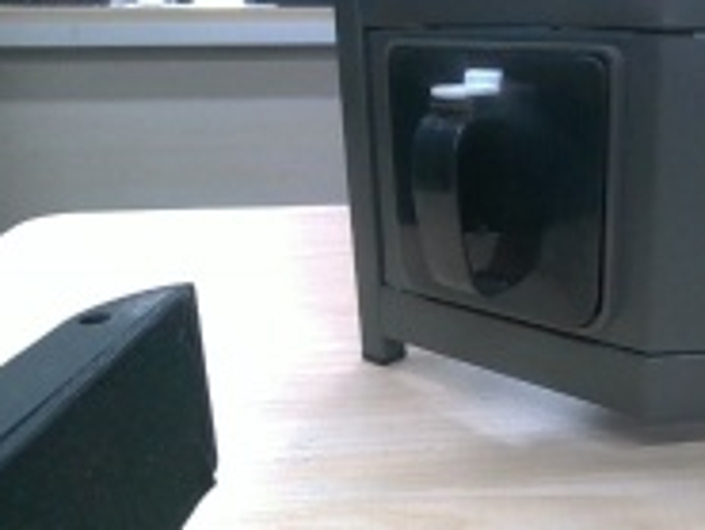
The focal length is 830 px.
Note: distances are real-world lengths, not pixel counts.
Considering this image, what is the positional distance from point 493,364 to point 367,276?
44 millimetres

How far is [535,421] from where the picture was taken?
0.206 m

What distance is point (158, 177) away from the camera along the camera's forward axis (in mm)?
1690

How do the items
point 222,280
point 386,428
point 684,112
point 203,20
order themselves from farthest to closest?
point 203,20 → point 222,280 → point 386,428 → point 684,112

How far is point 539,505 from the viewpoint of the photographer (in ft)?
0.565

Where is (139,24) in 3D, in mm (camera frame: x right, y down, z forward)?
(-368, -428, 1578)

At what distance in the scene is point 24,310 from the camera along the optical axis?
0.313 m

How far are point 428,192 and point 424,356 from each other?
9.0cm

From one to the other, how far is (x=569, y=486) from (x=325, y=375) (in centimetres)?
8.6

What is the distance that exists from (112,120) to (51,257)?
4.405 feet

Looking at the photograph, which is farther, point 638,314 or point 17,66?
point 17,66

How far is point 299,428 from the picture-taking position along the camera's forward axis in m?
0.213

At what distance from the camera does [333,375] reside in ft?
0.795

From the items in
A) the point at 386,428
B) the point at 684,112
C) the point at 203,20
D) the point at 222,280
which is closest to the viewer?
the point at 684,112

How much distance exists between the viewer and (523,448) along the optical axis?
0.640 ft

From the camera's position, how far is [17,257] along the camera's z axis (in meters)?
0.376

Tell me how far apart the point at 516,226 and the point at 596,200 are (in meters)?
0.019

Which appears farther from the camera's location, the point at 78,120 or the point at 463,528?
the point at 78,120

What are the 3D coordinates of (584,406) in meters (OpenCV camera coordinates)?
(0.061, 0.037, 0.210)

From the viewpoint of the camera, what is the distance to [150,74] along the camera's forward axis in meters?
1.626

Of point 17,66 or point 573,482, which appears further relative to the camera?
point 17,66

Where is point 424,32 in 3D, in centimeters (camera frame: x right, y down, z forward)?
(1.7, -5.4, 19.1)

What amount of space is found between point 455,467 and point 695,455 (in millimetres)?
57
